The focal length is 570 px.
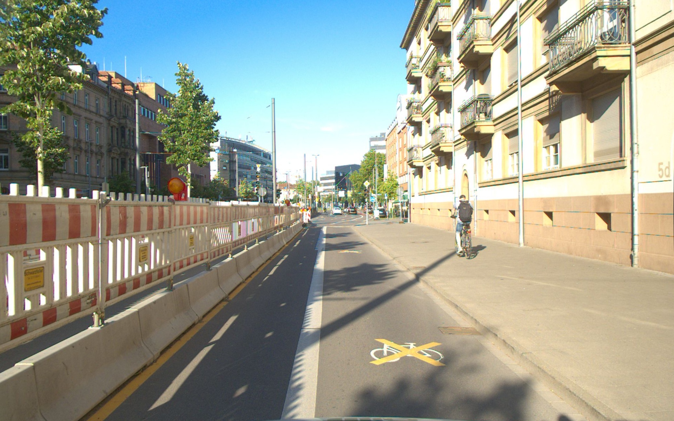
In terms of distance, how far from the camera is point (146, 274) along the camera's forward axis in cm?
598

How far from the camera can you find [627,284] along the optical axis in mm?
9995

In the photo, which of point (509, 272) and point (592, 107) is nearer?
point (509, 272)

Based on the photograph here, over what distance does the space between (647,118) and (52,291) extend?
471 inches

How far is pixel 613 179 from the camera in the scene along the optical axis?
44.5ft

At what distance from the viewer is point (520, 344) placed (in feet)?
20.5

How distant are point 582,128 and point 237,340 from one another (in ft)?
39.3

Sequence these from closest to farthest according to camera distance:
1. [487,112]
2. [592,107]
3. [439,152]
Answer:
[592,107] < [487,112] < [439,152]

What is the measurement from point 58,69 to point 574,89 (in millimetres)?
12339

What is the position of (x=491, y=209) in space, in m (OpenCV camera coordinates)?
(6.35, 0.09, 24.22)

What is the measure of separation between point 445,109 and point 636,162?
2183 cm

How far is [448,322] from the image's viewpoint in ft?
25.8

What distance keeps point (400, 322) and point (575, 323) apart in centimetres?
225

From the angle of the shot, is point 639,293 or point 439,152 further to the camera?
point 439,152

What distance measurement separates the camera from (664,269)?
11.5 metres

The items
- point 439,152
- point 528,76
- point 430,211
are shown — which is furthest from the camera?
point 430,211

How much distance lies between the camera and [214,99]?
19967 millimetres

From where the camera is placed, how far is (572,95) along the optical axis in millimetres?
15720

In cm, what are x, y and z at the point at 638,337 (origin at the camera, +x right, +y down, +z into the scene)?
(329, 139, 631)

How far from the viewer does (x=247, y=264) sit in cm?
1281

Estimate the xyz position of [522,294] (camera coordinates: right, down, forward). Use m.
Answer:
(2.97, 1.38, 9.35)

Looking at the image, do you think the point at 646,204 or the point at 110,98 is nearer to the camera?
the point at 646,204

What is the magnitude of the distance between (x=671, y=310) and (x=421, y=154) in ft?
122
